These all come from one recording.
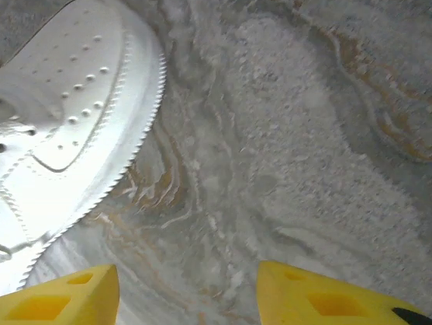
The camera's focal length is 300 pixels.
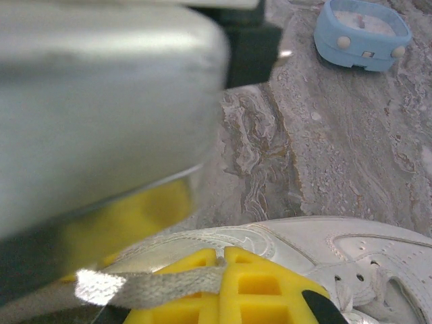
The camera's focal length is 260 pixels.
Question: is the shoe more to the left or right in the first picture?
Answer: left

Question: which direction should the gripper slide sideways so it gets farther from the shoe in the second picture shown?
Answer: left

